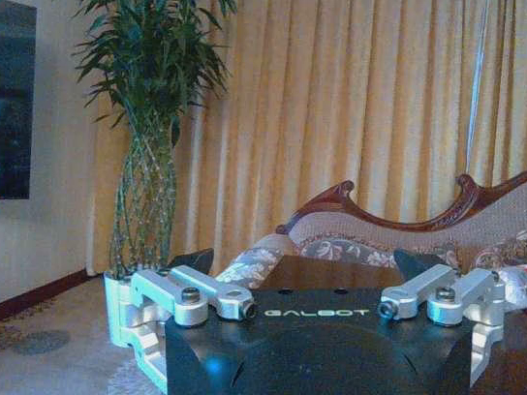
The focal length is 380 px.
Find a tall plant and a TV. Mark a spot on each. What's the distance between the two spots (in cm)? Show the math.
Tall plant: at (155, 56), depth ≈ 184.5 cm
TV: at (5, 24), depth ≈ 178.5 cm
Difference in the image plane ≈ 70.5 cm
Depth difference = 184.5 - 178.5 = 6.0 cm
Total distance = sqrt(difference in the image plane^2 + depth difference^2) = sqrt(70.5^2 + 6.0^2) = 70.8 cm
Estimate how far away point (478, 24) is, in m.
2.29
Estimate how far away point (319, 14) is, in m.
2.45
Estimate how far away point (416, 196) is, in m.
2.38
